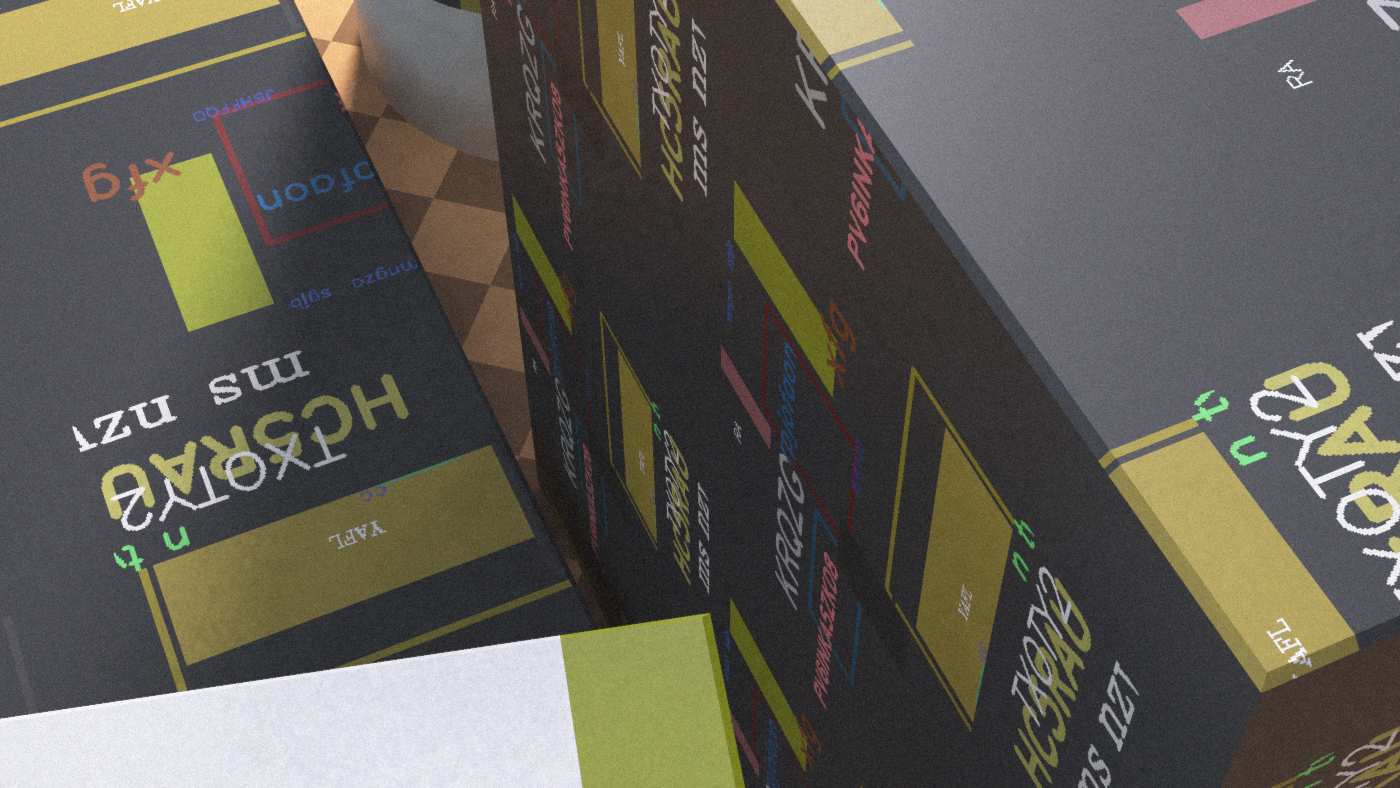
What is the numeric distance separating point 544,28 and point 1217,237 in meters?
0.116

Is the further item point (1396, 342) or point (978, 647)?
point (978, 647)

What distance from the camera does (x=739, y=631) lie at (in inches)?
10.29

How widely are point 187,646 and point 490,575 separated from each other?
0.048 meters

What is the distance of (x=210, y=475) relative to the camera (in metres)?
0.340

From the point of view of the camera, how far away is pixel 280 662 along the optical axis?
318 millimetres

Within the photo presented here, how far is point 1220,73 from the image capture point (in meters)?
0.165

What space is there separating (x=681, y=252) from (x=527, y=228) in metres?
0.078

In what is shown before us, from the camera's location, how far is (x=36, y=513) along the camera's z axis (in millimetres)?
335

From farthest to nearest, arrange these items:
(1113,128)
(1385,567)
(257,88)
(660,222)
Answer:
(257,88), (660,222), (1113,128), (1385,567)

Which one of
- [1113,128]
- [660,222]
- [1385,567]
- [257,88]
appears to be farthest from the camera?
[257,88]

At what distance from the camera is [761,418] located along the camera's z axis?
0.717 ft

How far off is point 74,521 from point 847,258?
0.198 meters

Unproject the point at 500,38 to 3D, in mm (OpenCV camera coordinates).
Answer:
(-27, -47, 274)

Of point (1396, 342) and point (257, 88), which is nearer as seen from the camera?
point (1396, 342)

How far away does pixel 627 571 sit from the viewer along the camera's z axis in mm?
318

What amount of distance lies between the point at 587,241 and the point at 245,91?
152 millimetres

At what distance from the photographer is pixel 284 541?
332mm

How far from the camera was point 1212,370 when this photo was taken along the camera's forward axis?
147 millimetres

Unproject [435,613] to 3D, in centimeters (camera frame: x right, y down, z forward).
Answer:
(-4.2, 3.5, 32.3)

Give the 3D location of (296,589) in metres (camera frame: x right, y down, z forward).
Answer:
(-0.064, 0.031, 0.326)

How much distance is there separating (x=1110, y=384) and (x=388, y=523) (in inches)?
8.08

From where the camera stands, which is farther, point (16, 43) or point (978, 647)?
point (16, 43)
